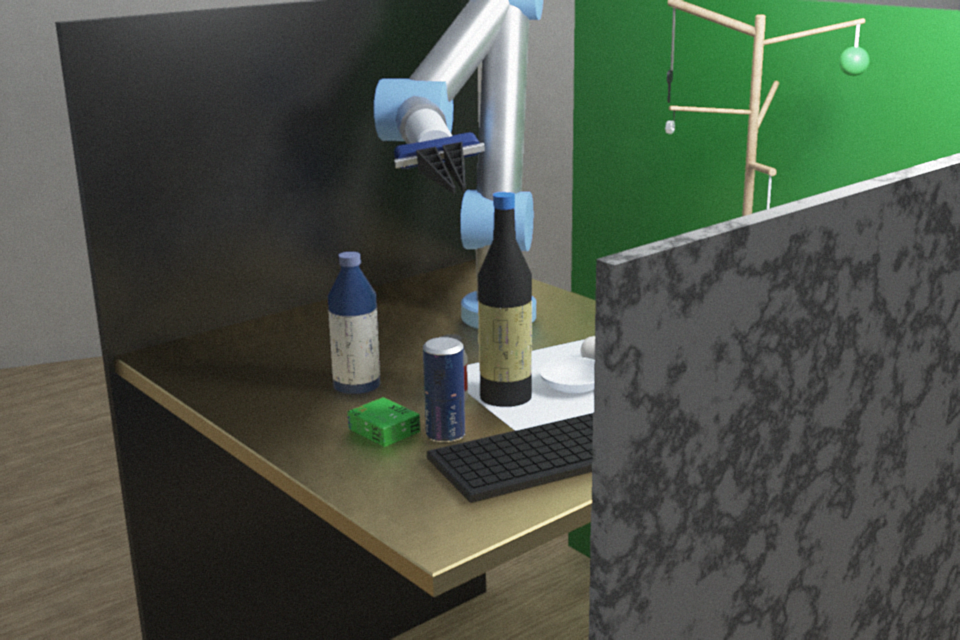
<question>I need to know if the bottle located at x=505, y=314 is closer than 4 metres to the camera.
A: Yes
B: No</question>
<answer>A: Yes</answer>
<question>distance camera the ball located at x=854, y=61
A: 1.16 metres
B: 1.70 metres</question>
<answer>B: 1.70 metres</answer>
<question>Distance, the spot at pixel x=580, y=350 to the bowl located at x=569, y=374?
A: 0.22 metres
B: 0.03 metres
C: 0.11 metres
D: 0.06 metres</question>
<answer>D: 0.06 metres</answer>
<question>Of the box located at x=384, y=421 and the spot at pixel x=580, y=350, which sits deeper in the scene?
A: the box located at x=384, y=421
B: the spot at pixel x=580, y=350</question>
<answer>B: the spot at pixel x=580, y=350</answer>
